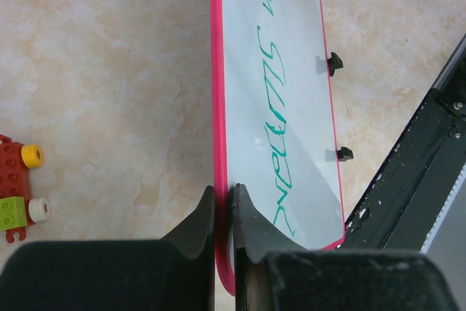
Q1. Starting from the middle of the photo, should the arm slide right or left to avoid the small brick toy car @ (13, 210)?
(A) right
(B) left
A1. (A)

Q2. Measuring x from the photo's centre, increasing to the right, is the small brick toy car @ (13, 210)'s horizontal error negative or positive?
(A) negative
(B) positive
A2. (A)

